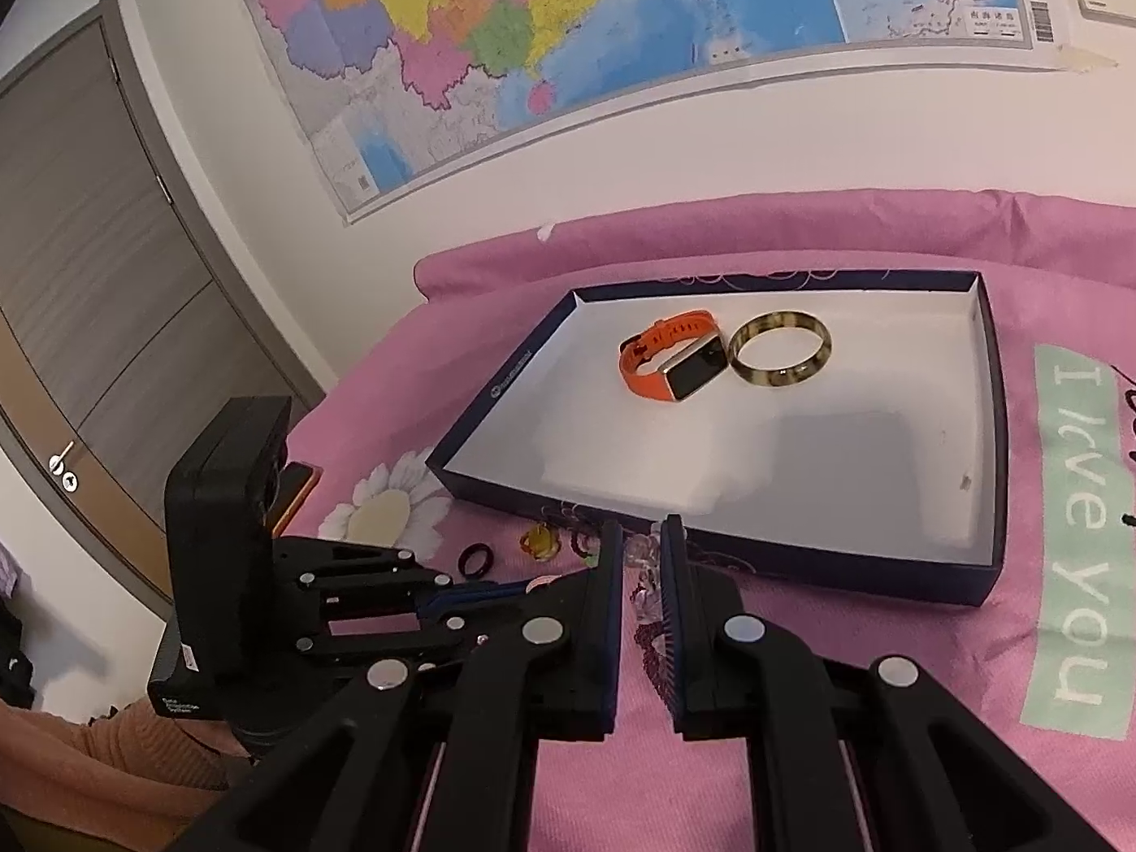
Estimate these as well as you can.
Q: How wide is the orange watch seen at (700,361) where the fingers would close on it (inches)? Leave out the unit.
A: 2.4
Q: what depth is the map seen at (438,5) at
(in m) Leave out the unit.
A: 0.338
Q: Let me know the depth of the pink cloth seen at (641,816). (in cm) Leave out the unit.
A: 13.3
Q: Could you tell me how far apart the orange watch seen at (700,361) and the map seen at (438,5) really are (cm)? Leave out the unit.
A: 44.2
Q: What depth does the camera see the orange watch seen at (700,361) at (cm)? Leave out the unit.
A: 27.8
